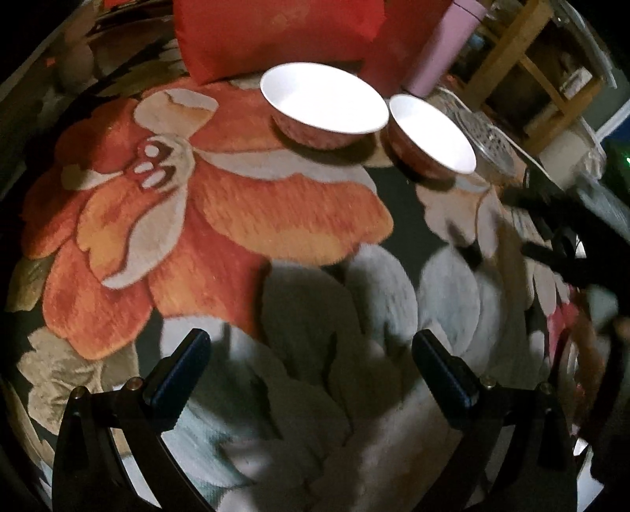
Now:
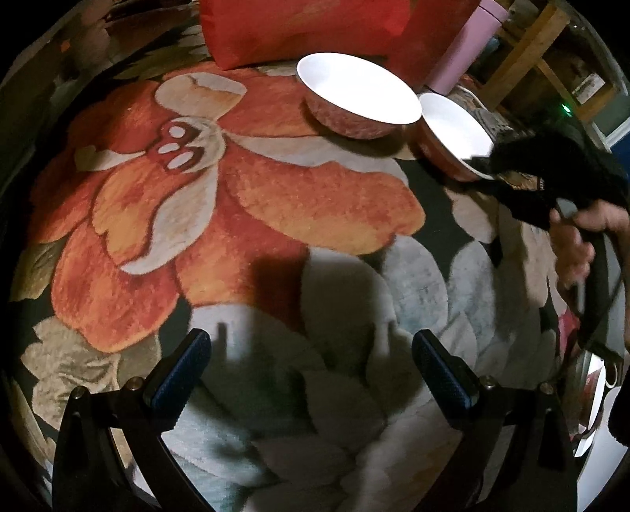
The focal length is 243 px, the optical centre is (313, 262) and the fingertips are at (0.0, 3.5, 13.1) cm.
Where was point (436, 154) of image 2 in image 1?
[411, 154]
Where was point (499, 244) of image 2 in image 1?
[478, 247]
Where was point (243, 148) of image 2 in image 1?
[211, 165]
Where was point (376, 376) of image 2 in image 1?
[339, 385]
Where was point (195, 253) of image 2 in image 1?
[166, 268]
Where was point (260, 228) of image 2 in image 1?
[225, 243]
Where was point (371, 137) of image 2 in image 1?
[336, 147]
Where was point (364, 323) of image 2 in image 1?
[327, 332]
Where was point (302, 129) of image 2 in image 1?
[269, 142]
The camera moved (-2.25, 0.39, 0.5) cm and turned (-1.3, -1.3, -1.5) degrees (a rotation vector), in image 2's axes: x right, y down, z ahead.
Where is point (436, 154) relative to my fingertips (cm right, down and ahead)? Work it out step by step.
In image 1: (411, 154)
Lens distortion: too large to triangulate
Estimated depth ≈ 19.3 cm
Right of the camera ≈ 11.7 cm
Down from the camera ≈ -10.3 cm
From the fingertips = (right, down, depth) - fingertips = (11.7, -10.3, 19.3) - (0.0, 3.5, 13.1) = (11.7, -13.8, 6.2) cm
Between the fingers? no
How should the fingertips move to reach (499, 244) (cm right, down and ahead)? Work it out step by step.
In image 1: (478, 247)
Lens distortion: too large to triangulate
Estimated depth ≈ 21.4 cm
Right of the camera ≈ 20.9 cm
Down from the camera ≈ -2.1 cm
From the fingertips = (right, down, depth) - fingertips = (20.9, -2.1, 21.4) - (0.0, 3.5, 13.1) = (20.9, -5.6, 8.3) cm
Between the fingers? no
